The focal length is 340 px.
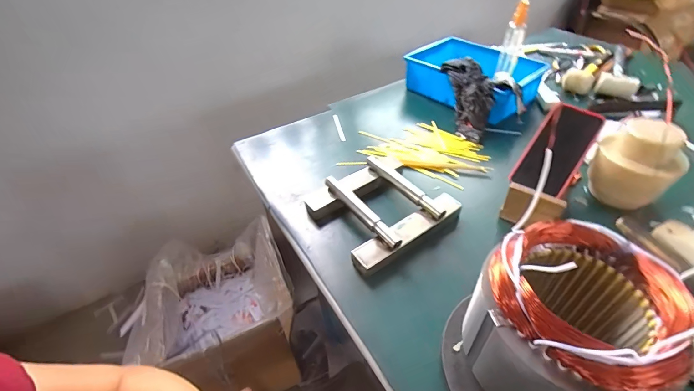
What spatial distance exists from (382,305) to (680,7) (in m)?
1.837

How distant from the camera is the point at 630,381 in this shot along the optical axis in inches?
9.16

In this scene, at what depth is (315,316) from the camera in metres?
1.150

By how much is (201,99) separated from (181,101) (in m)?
0.088

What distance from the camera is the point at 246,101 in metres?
1.398

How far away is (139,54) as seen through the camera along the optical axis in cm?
116.7

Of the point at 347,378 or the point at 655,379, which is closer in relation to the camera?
the point at 655,379

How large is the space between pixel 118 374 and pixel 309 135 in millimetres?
550

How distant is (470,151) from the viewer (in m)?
0.684

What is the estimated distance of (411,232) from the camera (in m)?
0.513

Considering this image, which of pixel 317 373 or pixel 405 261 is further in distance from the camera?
pixel 317 373

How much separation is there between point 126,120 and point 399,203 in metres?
1.364

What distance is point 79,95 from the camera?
1.259 meters

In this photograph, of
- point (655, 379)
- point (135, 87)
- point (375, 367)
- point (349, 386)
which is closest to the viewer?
point (655, 379)

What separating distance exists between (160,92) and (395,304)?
1357 mm

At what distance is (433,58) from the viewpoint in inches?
36.00

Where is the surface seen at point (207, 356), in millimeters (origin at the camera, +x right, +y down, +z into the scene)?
(-291, 335, 704)

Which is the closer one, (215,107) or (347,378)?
(347,378)

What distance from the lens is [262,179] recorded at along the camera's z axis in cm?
67.5

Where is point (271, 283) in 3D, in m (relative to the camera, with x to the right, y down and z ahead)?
(-0.187, 0.216, 0.832)

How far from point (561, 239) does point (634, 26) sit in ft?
5.483

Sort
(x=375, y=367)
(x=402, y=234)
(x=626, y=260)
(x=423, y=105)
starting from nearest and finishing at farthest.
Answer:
(x=626, y=260) < (x=375, y=367) < (x=402, y=234) < (x=423, y=105)

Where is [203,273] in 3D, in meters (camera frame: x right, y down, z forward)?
(-0.450, 0.245, 1.056)
